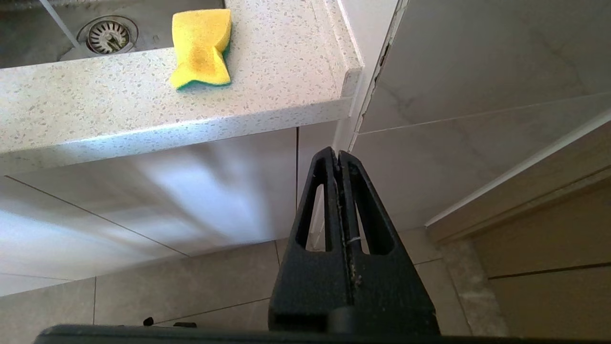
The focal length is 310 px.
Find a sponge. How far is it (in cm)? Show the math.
Location: (200, 48)
Endpoints: (173, 48), (227, 49)
Span in the image = sqrt((227 - 173)^2 + (49 - 48)^2) = 54 px
Physical span: about 5.5 cm
Depth = focal length * physical span / span in the image = 310 * 5.5 / 54 = 31.6 cm
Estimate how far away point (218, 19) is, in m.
0.336
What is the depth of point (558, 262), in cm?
79.1
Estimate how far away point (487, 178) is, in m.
0.743
